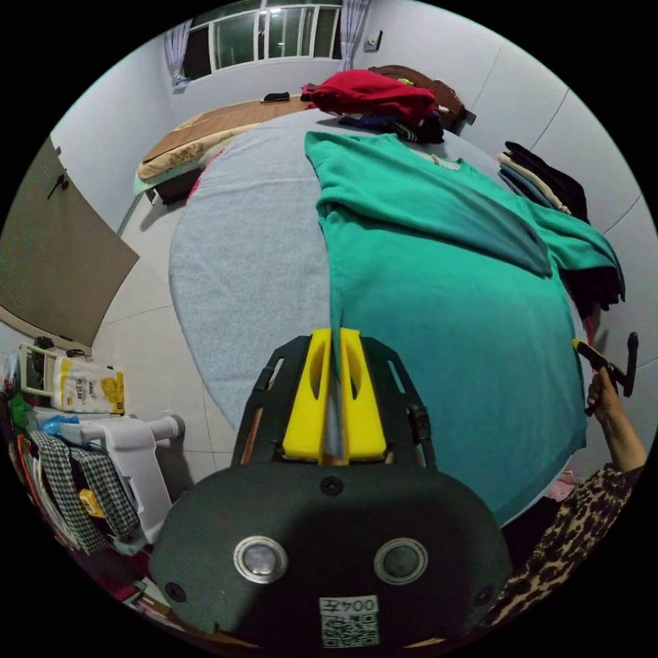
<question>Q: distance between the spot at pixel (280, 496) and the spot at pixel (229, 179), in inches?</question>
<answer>Approx. 17.4 inches</answer>
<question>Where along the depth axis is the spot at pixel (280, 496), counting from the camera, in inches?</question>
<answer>Approx. 1.7 inches</answer>
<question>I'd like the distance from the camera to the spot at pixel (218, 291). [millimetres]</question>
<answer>Approx. 206 millimetres</answer>
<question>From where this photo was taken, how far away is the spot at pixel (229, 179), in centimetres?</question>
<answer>Approx. 26.1 centimetres</answer>
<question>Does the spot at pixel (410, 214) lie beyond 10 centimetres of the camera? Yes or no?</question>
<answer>Yes</answer>
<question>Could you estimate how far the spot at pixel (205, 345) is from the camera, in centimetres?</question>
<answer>Approx. 18.9 centimetres</answer>
